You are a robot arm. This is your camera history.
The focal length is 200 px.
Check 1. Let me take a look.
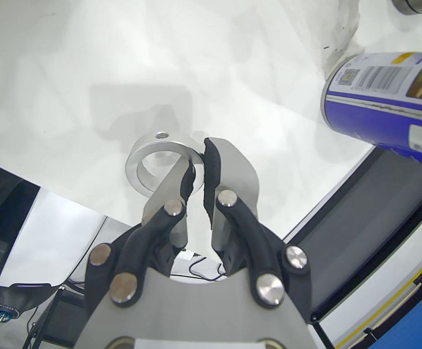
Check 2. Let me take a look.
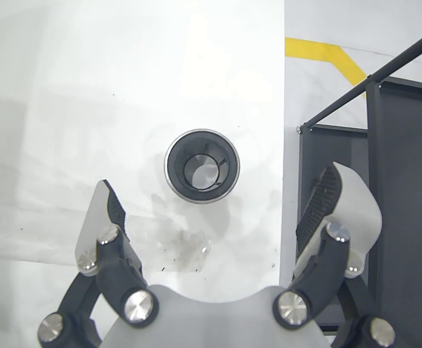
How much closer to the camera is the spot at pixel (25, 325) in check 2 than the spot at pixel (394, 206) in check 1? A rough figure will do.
38 cm
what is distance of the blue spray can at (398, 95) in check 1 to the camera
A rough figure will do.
about 9 cm
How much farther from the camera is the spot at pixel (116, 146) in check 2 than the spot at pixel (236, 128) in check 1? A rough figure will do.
5 cm
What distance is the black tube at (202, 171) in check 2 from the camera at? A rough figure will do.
about 21 cm
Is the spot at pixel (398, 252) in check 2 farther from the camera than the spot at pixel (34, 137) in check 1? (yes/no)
yes
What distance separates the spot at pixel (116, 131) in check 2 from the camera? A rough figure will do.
about 21 cm
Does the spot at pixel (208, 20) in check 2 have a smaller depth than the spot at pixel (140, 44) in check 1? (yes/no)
no
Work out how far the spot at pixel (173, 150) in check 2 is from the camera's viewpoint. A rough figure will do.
about 14 cm
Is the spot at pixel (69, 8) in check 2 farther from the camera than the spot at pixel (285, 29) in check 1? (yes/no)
yes
